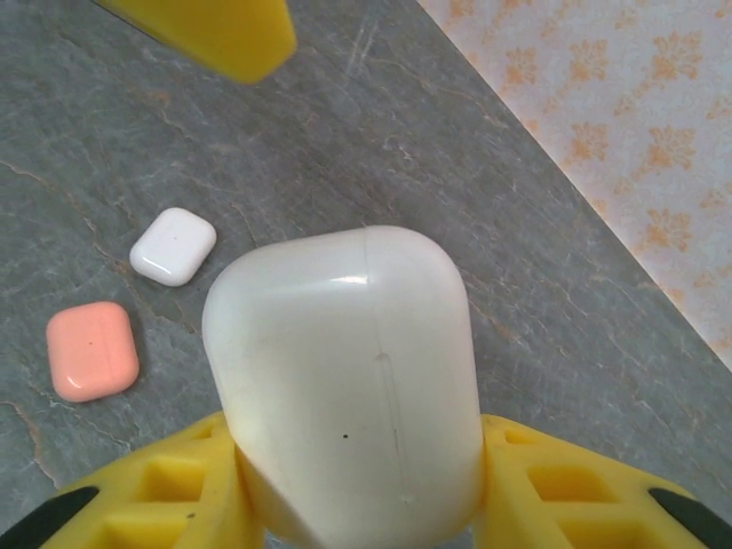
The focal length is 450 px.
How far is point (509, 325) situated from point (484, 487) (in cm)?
36.6

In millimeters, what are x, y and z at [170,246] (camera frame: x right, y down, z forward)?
(-141, -17, 315)

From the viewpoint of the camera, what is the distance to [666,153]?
0.504 metres

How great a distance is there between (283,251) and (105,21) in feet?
1.624

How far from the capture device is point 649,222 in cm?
53.9

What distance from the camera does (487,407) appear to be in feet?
1.188

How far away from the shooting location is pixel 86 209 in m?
0.328

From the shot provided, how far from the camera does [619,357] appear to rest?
0.443m

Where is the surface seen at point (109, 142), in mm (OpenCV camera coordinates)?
(-214, -105, 363)

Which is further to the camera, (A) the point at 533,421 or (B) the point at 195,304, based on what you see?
(A) the point at 533,421

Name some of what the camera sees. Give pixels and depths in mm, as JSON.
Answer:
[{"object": "white charging case", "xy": [349, 366], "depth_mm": 68}, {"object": "pink case", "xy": [93, 349], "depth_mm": 265}]

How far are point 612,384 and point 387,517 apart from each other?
1.383ft

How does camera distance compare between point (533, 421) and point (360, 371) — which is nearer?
point (360, 371)

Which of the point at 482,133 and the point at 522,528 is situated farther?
the point at 482,133

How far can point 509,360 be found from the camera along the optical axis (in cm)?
39.3

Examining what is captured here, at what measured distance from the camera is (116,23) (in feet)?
1.427

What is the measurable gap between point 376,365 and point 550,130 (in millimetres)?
621

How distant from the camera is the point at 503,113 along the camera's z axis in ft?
1.974
